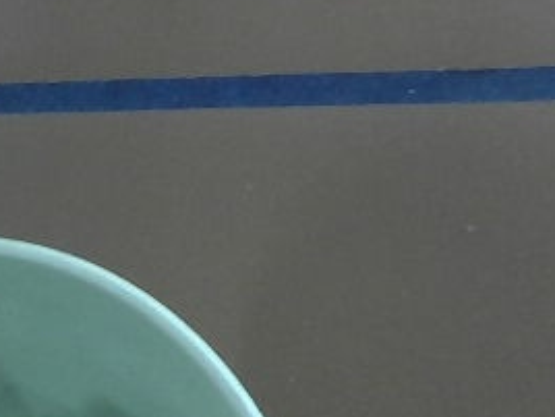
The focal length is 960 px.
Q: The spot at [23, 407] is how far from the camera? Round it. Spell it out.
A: twenty-two centimetres
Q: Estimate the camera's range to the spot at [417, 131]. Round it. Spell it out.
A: twenty-seven centimetres
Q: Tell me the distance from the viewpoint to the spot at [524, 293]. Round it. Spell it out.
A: twenty-six centimetres
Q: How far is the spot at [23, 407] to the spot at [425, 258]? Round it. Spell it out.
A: eleven centimetres
